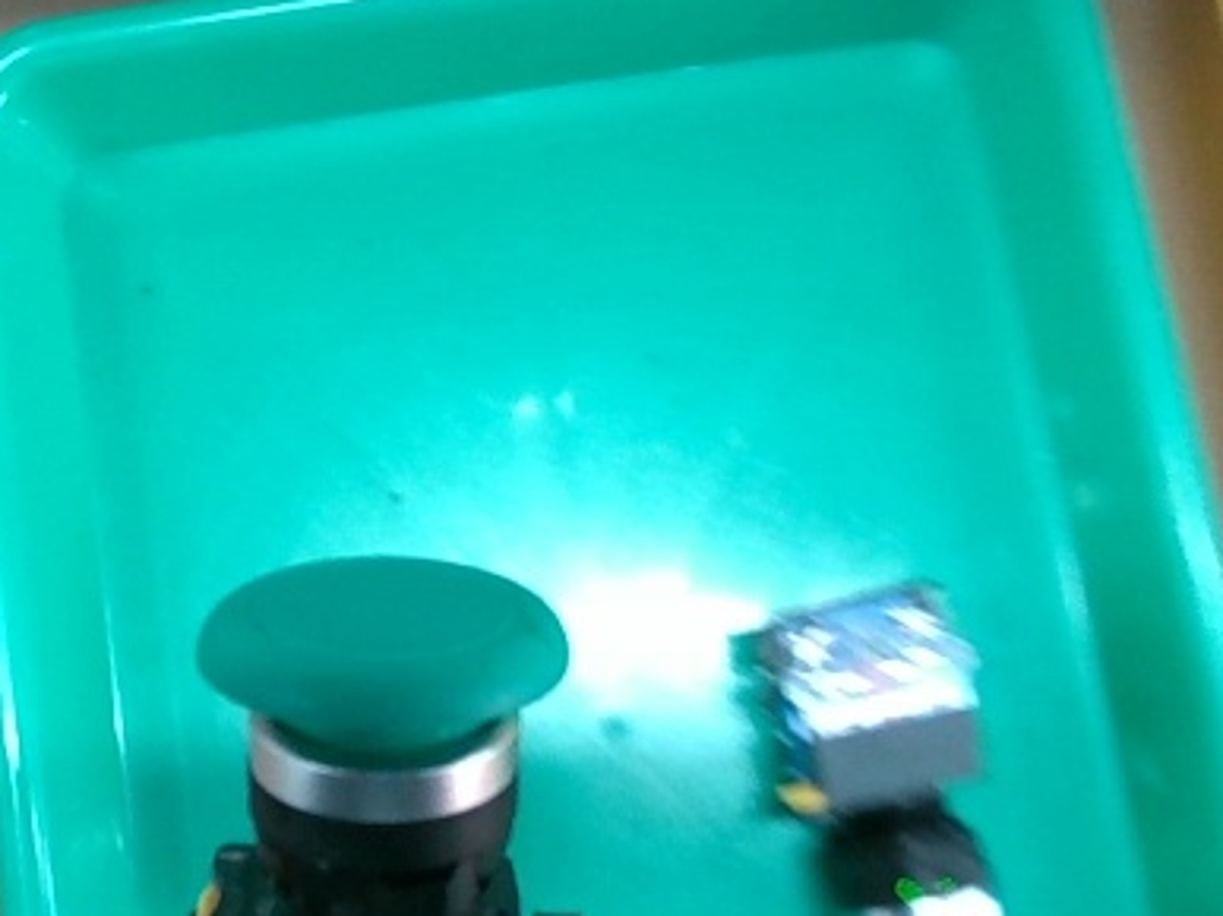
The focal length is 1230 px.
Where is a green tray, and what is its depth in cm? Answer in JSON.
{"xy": [690, 279], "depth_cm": 28.0}
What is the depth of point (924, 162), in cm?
28.3
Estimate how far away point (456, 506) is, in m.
0.273
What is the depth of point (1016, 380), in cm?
27.5
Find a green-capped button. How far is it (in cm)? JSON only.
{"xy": [387, 658], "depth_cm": 12.1}
